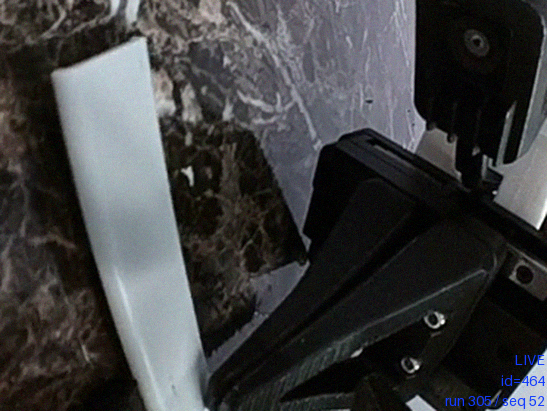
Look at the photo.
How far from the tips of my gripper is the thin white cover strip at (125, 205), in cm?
4.7
